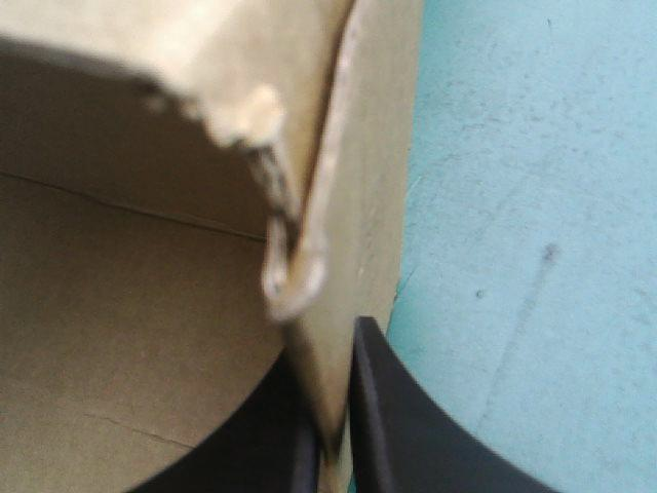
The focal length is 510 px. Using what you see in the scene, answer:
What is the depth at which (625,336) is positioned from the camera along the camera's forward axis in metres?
0.22

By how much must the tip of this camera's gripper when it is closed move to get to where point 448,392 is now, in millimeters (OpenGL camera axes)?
(50, -41, -96)

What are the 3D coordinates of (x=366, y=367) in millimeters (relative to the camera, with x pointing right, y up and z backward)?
(7, -27, -94)

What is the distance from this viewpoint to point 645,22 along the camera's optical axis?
0.28m

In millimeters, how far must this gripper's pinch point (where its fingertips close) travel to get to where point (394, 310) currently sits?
118

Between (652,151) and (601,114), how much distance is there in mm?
31

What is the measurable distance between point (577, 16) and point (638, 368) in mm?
195

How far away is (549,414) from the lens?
8.24 inches

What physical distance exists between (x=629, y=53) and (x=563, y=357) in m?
0.17

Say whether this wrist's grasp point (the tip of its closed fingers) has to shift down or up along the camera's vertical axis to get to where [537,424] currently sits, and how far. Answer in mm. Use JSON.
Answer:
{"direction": "down", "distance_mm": 50}

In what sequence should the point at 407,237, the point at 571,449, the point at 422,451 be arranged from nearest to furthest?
the point at 422,451, the point at 571,449, the point at 407,237

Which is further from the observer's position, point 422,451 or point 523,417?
point 523,417

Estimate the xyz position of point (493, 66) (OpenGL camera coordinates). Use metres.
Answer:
(0.093, 0.088, -0.286)

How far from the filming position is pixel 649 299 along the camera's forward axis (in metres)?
0.22

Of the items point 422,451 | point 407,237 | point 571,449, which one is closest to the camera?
point 422,451

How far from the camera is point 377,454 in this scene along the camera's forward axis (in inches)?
2.69

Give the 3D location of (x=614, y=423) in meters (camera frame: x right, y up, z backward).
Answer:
(0.115, -0.080, -0.205)

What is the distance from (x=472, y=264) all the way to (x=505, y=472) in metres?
0.18

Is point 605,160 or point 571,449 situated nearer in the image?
point 571,449

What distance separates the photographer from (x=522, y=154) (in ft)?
0.85

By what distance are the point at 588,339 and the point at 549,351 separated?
0.057 ft

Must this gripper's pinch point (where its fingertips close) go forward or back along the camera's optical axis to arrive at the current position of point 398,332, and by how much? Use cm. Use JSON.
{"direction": "forward", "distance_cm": 10.9}

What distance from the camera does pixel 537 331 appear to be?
22.4 centimetres

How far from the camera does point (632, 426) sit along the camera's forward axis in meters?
0.20

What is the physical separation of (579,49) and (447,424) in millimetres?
270

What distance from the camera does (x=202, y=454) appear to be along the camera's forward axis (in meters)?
0.07
